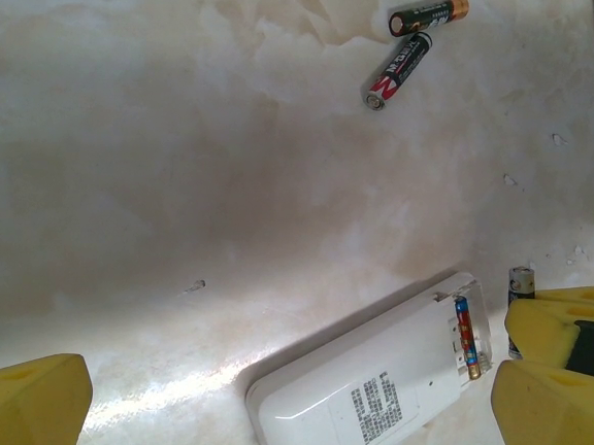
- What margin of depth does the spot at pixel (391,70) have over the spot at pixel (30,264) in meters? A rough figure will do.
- 0.05 m.
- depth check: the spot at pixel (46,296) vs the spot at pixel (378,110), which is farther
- The spot at pixel (378,110).
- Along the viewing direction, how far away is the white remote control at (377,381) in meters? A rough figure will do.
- 0.16 m.
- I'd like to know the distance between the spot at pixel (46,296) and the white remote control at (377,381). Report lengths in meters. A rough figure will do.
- 0.13 m.
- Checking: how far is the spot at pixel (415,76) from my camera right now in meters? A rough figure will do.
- 0.19 m.
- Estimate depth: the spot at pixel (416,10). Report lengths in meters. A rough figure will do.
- 0.18 m.
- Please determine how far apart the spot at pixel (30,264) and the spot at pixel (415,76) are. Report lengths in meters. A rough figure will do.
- 0.17 m.
